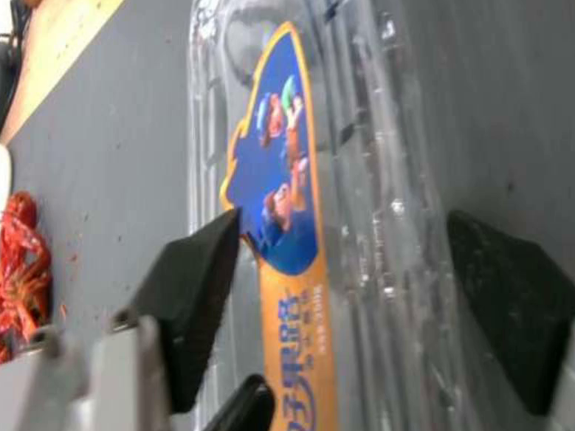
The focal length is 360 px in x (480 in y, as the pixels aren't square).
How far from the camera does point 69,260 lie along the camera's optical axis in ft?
1.084

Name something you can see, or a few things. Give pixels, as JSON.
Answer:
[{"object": "blue-and-orange label", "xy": [284, 194]}]

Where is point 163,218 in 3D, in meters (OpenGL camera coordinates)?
(-0.083, -0.002, -0.248)

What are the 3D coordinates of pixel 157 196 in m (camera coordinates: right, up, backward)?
(-0.091, 0.010, -0.259)

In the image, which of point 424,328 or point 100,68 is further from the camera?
point 100,68

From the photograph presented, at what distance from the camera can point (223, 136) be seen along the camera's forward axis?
0.220 meters

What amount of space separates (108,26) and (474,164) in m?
0.395

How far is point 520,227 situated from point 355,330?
0.064 metres

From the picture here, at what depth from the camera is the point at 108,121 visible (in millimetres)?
340

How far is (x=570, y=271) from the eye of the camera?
0.100 meters

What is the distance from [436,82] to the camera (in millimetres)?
140

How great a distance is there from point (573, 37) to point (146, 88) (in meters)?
0.290

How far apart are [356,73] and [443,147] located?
4.4 centimetres

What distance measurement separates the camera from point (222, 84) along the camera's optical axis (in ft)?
0.753

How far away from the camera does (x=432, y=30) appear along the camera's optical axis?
146mm

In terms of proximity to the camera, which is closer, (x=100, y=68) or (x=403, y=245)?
(x=403, y=245)

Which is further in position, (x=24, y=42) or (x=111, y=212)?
(x=24, y=42)

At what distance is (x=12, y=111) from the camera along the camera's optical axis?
56.7 cm
